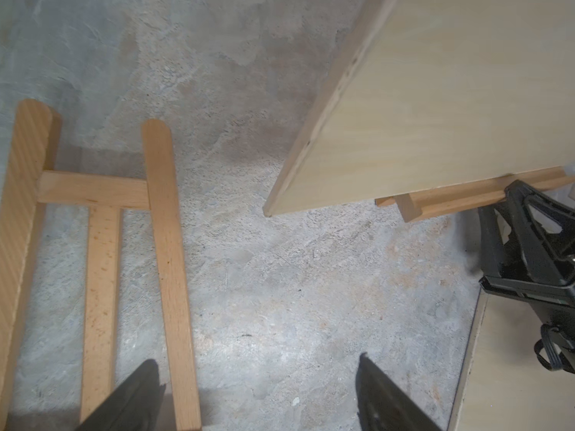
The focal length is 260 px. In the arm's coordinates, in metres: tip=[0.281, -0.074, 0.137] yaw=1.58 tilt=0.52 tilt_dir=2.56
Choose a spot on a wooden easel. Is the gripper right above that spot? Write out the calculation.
Wooden easel: pixel (36, 185)
Spot straight below the gripper: (213, 277)
Error right in the picture: about -0.107 m
Error up in the picture: about 0.068 m
Picture right, in the arm's axes = (cos(yaw), sin(yaw)) = (cos(1.58), sin(1.58)) = (-0.009, 1.000)
Picture up, in the arm's axes = (-sin(yaw), cos(yaw)) = (-1.000, -0.009)
Move = error right * picture right + error up * picture up = -0.107 * (-0.009, 1.000) + 0.068 * (-1.000, -0.009) = (-0.067, -0.108) m
Target = tip + move = (0.281, -0.074) + (-0.067, -0.108) = (0.214, -0.182) m
Length of the move = sqrt((-0.067)^2 + (-0.108)^2) = 0.127 m
Lined up (within 0.02 m)? 0.127 >= 0.02, so no
